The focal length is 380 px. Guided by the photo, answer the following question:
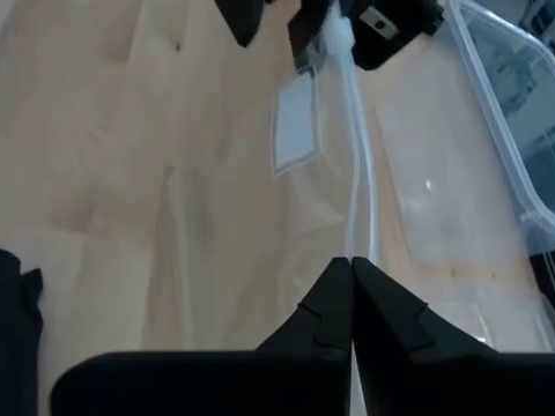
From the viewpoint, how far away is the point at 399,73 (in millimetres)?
530

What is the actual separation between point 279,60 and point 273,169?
14.8cm

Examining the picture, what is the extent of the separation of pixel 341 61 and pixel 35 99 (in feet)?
0.775

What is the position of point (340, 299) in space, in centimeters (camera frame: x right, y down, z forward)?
(1.3, 1.9, 7.6)

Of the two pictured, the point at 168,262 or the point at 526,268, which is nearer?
the point at 168,262

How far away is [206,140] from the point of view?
0.336 meters

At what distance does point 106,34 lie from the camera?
34.0 centimetres

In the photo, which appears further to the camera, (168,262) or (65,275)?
(168,262)

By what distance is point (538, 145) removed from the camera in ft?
1.420

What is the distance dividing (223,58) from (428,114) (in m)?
0.297

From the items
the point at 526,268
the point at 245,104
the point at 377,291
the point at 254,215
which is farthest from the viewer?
the point at 526,268

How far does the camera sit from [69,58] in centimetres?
31.4

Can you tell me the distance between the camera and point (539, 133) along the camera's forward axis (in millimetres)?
432

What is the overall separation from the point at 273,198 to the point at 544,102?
0.362 metres

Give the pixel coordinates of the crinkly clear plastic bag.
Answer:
(348, 173)

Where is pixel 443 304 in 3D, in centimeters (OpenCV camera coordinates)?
(17.2, 10.0, 37.3)

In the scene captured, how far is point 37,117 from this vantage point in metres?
0.284

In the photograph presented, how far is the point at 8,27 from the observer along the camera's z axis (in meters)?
0.304
